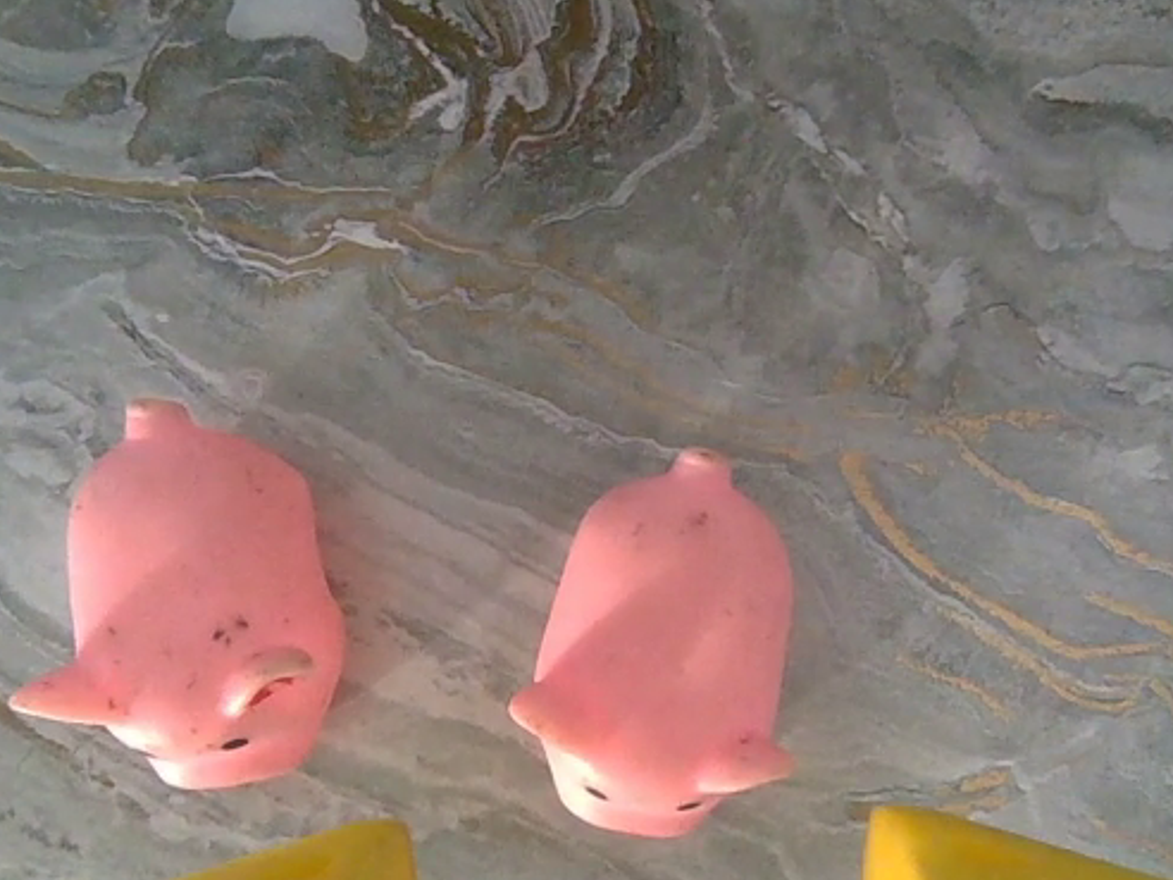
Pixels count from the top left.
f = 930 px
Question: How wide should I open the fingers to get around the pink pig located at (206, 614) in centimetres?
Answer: 3.6 centimetres.

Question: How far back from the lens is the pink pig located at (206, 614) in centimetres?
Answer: 11.0 centimetres.

